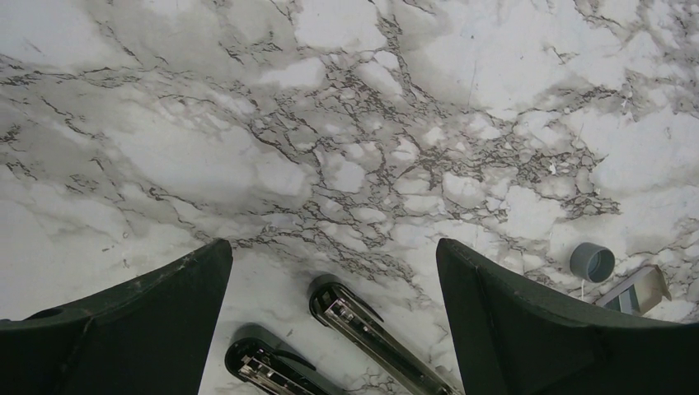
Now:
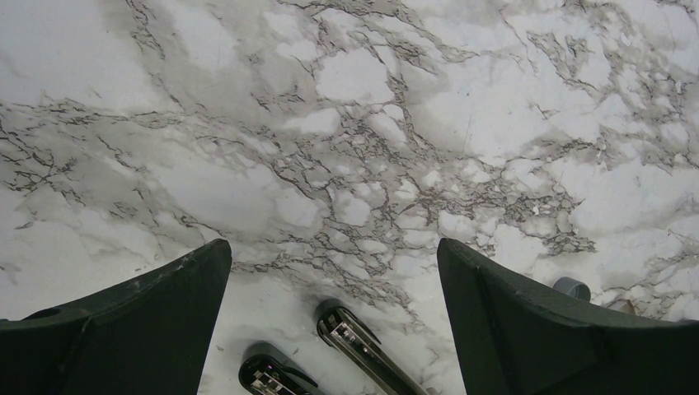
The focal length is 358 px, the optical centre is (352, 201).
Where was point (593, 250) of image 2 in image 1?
[617, 212]
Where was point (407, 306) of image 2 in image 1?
[411, 280]
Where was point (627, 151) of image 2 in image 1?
[657, 99]
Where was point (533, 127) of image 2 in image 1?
[549, 74]
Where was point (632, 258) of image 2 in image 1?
[661, 220]
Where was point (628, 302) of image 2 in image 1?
[656, 267]
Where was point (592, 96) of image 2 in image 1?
[616, 35]
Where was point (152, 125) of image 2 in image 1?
[106, 84]
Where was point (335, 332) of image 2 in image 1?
[329, 310]
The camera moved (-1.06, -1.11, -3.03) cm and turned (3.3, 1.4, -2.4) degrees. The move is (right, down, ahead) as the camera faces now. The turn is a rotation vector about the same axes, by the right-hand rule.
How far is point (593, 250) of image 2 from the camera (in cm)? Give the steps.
In image 1: (617, 212)
Lens distortion: small
Corrected for the turn = (617, 212) rotated by (-3.3, -1.4, 2.4) degrees = (604, 243)
Shift in x = 604 - 593 = 11 px
Pixels from centre = 604 - 352 = 252 px
Depth = (focal length * move right - pixels from centre * move ahead) / shift = (358 * (-1.06) - 252 * (-3.03)) / 11 = (-379.48 - (-763.56)) / 11 = 384.08 / 11 = 34.9 cm
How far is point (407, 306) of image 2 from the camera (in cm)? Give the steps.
In image 1: (411, 280)
Lens distortion: small
Corrected for the turn = (411, 280) rotated by (-3.3, -1.4, 2.4) degrees = (399, 304)
Shift in x = 399 - 407 = -8 px, too small to triangulate
Depth ~ 29.8 cm
